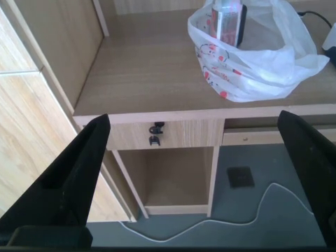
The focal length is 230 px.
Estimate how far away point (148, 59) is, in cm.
55.3
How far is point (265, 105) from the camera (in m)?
0.438
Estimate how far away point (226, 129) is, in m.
0.524
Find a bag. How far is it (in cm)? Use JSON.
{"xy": [254, 59], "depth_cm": 37.5}
